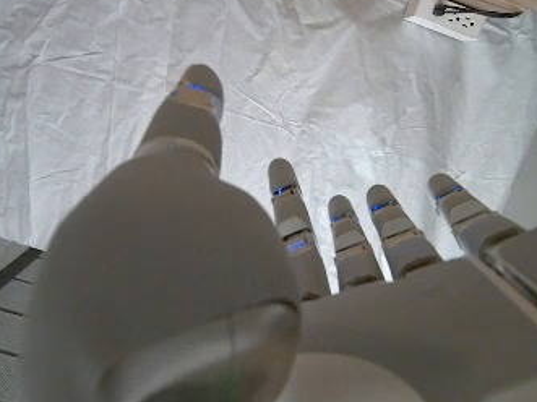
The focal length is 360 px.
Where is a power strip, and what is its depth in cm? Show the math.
Pixel: (459, 25)
Opposite edges: (410, 3), (479, 31)
Span in the image = sqrt((479 - 410)^2 + (31 - 3)^2) = 74 px
True span: about 14.6 cm
Distance = focal length * true span / span in the image = 360 * 14.6 / 74 = 71.0 cm
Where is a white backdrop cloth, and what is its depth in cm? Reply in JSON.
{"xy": [23, 7], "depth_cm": 79.7}
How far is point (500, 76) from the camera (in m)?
0.775
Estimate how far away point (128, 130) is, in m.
0.866
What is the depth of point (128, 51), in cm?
80.9
